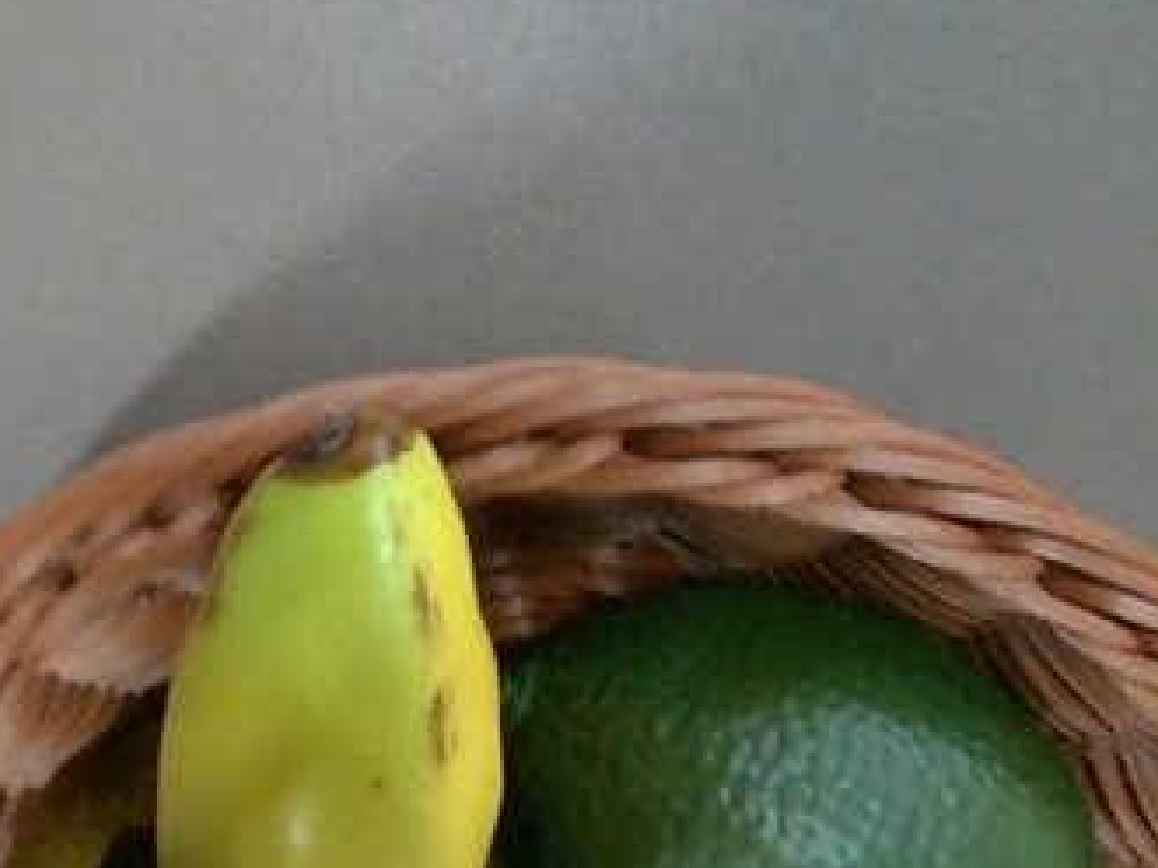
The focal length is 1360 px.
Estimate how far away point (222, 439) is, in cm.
16.0
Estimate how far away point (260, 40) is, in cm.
21.7
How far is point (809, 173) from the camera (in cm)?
22.5
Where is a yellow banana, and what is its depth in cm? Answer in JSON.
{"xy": [323, 747], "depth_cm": 13.8}
